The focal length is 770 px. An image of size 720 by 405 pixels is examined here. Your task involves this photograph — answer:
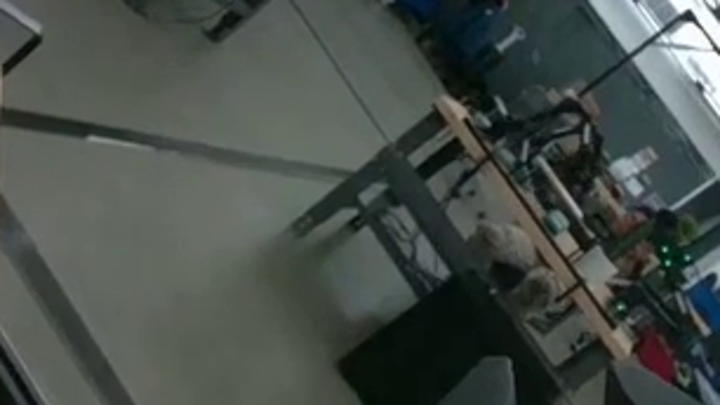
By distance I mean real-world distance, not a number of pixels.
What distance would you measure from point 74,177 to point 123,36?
98.2cm

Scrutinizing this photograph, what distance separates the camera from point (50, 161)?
2.350 meters

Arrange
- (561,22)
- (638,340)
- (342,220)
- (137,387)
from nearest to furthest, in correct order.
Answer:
(137,387)
(638,340)
(342,220)
(561,22)

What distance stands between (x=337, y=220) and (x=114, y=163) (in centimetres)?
124.2

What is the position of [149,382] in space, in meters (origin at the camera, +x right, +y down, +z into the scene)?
(-0.524, 0.460, 2.051)

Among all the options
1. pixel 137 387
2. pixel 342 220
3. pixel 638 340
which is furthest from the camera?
pixel 342 220

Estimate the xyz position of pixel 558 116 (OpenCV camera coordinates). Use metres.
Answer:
(0.873, -0.380, 3.314)

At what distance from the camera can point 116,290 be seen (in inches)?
86.07

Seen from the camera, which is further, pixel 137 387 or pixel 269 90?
pixel 269 90

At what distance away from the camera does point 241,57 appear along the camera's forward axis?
13.164ft

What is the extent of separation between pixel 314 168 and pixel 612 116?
1.696 m

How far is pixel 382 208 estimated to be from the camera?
3505 millimetres

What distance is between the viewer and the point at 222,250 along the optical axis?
8.989 feet

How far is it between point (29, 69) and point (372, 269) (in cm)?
164.7

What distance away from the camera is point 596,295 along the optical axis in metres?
2.900

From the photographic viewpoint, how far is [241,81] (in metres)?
3.811

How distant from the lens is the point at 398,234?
3464 millimetres

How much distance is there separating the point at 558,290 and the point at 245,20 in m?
2.094

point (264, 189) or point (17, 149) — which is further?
point (264, 189)

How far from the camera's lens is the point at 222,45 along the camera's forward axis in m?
3.909

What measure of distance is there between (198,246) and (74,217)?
467 millimetres

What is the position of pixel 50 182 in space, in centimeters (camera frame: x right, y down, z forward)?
(-82.5, -4.8, 228.5)

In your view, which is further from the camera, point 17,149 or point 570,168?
point 570,168
